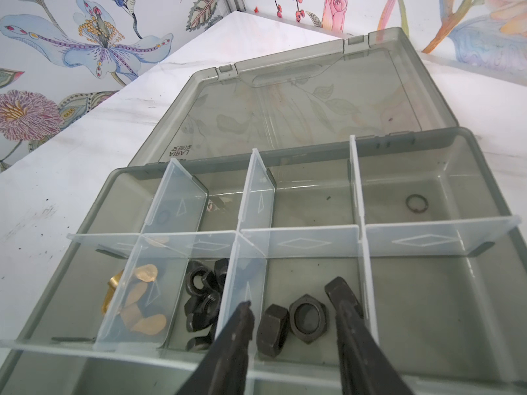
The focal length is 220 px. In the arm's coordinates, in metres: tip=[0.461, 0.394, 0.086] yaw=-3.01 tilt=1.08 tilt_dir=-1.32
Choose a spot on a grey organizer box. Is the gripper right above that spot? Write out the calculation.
Grey organizer box: pixel (497, 280)
Spot straight below the gripper: (310, 325)
Offset right in the image: about 0.108 m
Offset up in the image: about 0.017 m
Image right, in the arm's axes = (cos(yaw), sin(yaw)) = (cos(-3.01), sin(-3.01)) = (-0.991, -0.131)
Image up, in the arm's axes = (-sin(yaw), cos(yaw)) = (0.131, -0.991)
Move = offset right * image right + offset up * image up = 0.108 * (-0.991, -0.131) + 0.017 * (0.131, -0.991) = (-0.105, -0.031) m
Goal = tip + move = (0.461, 0.394) + (-0.105, -0.031) = (0.356, 0.363) m
Length of the move = sqrt((-0.105)^2 + (-0.031)^2) = 0.109 m
Lined up (within 0.02 m)? 0.109 >= 0.02, so no
